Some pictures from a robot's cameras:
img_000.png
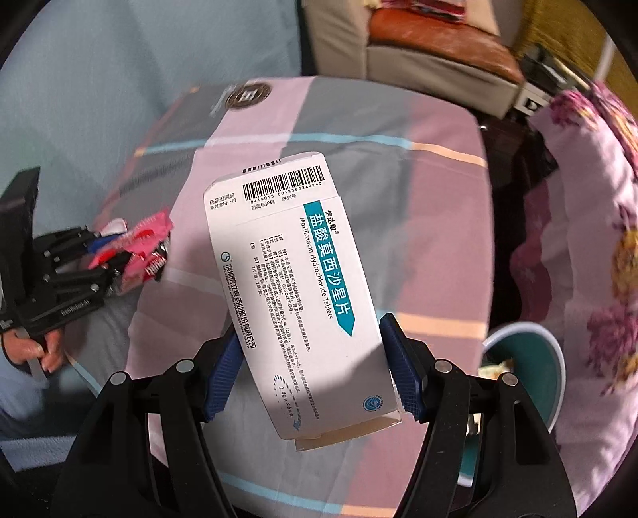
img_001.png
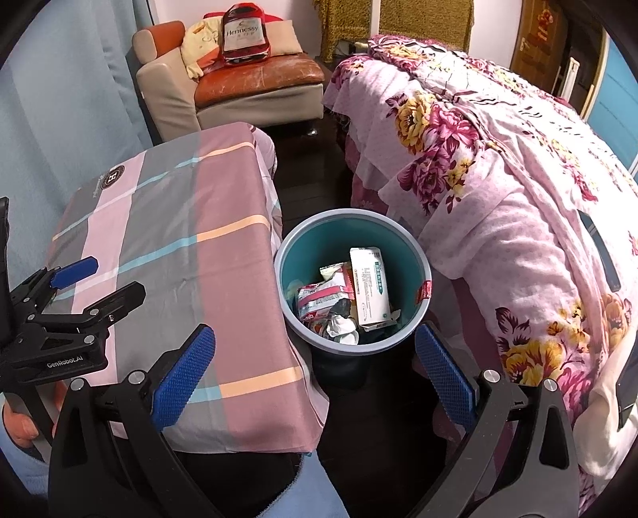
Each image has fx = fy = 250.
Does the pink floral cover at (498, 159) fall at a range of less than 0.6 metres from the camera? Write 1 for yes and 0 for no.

1

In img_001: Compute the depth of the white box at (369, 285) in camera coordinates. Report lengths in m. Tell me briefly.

Approximately 0.409 metres.

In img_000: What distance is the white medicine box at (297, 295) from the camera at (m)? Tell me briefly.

Somewhere near 0.100 metres.

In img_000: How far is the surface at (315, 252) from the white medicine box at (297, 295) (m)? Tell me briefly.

Around 0.019 metres, point to point.

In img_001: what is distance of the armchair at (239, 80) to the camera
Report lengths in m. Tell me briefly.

Roughly 0.913 metres.

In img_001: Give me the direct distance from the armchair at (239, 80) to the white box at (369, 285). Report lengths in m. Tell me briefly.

approx 1.127 metres

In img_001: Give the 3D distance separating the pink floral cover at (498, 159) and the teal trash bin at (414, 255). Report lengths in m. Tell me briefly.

Around 0.213 metres, point to point.

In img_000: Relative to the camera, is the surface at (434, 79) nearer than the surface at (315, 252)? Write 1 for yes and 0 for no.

0

